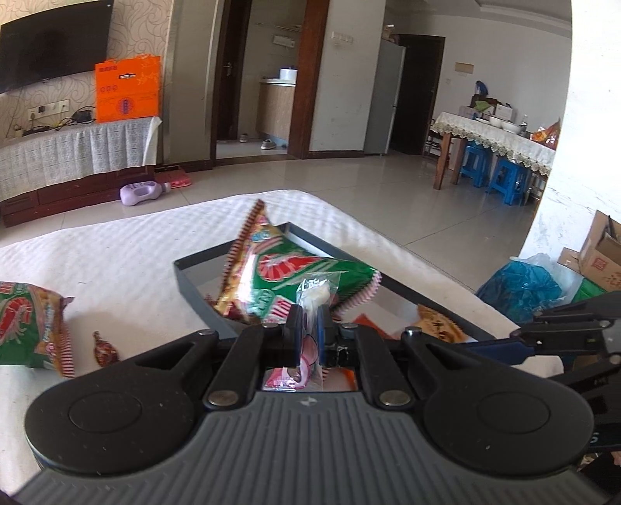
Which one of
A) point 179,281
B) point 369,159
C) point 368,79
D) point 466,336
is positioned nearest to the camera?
point 466,336

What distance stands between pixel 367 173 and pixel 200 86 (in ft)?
5.52

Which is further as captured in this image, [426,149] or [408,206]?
[426,149]

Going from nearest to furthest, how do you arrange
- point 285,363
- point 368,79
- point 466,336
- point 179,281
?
point 285,363 → point 466,336 → point 179,281 → point 368,79

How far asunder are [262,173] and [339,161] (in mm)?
1028

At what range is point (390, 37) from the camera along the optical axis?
2.88 m

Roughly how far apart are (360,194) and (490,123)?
1502mm

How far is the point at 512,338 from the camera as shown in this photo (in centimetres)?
14.2

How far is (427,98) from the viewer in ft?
12.66

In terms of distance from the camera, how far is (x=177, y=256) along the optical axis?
0.37 meters

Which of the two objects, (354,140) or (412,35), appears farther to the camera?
(412,35)

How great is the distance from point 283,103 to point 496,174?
2.69 m

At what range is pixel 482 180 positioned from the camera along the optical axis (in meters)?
3.19

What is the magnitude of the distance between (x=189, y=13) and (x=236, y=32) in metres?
1.57

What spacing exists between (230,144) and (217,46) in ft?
4.72

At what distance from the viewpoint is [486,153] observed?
3.06m

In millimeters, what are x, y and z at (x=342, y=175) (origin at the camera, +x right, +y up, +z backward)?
(286, 611, -2548)

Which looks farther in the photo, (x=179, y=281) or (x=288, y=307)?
(x=179, y=281)

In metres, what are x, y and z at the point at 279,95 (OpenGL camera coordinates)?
(-0.366, 1.732, -3.087)

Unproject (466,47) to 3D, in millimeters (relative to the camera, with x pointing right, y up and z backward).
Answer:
(2362, 2972, -3183)

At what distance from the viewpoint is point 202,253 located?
31.1 centimetres

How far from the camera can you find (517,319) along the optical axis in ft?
2.31

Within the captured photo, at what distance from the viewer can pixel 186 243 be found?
1.301ft
